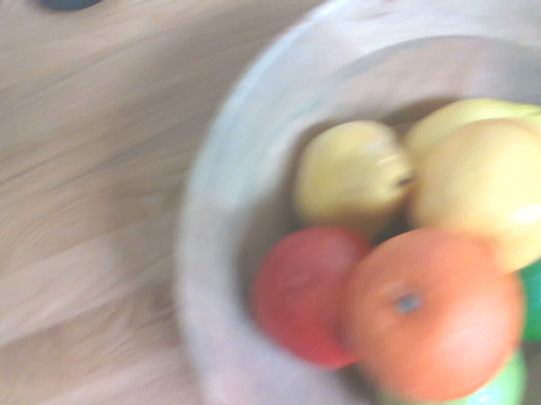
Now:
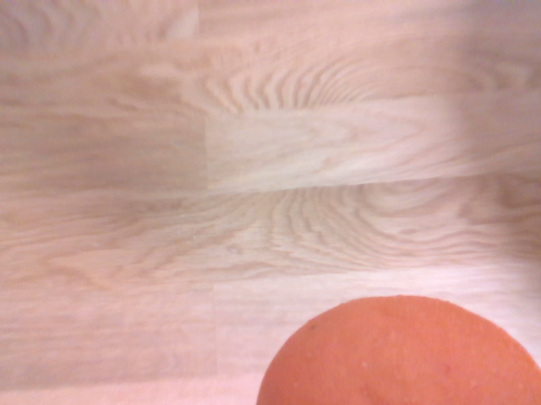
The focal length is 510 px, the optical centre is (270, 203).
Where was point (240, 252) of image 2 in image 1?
out of view
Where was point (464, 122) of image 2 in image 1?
[117, 254]
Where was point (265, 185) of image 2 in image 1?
out of view
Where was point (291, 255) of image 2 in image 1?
[10, 395]
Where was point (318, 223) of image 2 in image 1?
[25, 364]
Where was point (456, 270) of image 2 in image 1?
[130, 369]
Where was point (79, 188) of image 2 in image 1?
out of view
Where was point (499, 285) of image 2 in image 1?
[162, 371]
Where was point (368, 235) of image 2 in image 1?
[63, 363]
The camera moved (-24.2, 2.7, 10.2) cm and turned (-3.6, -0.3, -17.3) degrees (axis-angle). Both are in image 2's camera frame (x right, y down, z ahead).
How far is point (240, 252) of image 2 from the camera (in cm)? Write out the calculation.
Same point in image 1: out of view, so can't triangulate
Depth by eye: about 30.6 cm
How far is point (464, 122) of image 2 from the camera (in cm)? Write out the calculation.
Same point in image 1: (117, 254)
Lens distortion: small
Corrected for the turn = (117, 254) rotated by (3.6, 0.3, 17.3) degrees = (117, 175)
Shift in x = 117 - 464 = -347 px
Pixels from centre = 117 - 270 = -153 px
Depth = (focal length * move right - pixels from centre * move ahead) / shift = (510 * (-24.2) - (-153) * 10.2) / (-347) = (-12342 - (-1560.6)) / (-347) = -10781.4 / (-347) = 31.1 cm
